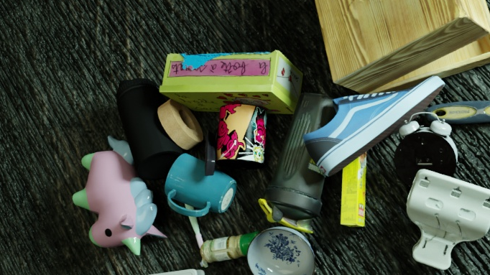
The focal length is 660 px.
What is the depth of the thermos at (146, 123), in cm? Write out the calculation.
Opposite edges: (135, 79), (163, 179)
Real size across the view ~ 19.1 cm
Size in pixels = sqrt((163 - 135)**2 + (179 - 79)**2) = 104 px
Distance = focal length * real size / size in pixels = 660 * 19.1 / 104 = 121.2 cm
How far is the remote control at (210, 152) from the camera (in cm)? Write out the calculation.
Opposite edges: (207, 129), (208, 175)
Real size across the view ~ 8.0 cm
Size in pixels = sqrt((208 - 207)**2 + (175 - 129)**2) = 46 px
Distance = focal length * real size / size in pixels = 660 * 8.0 / 46 = 114.8 cm
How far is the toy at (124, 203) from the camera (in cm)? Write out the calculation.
Opposite edges: (89, 153), (138, 255)
Real size across the view ~ 20.6 cm
Size in pixels = sqrt((138 - 89)**2 + (255 - 153)**2) = 113 px
Distance = focal length * real size / size in pixels = 660 * 20.6 / 113 = 120.3 cm
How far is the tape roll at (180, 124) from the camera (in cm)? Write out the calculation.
Opposite edges: (165, 101), (195, 145)
Real size across the view ~ 9.5 cm
Size in pixels = sqrt((195 - 165)**2 + (145 - 101)**2) = 53 px
Distance = focal length * real size / size in pixels = 660 * 9.5 / 53 = 118.3 cm
